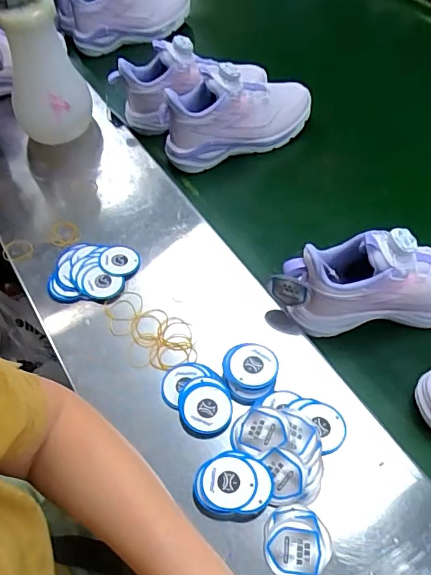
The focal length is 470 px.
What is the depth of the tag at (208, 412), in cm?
46.6
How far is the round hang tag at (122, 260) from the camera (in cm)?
57.0
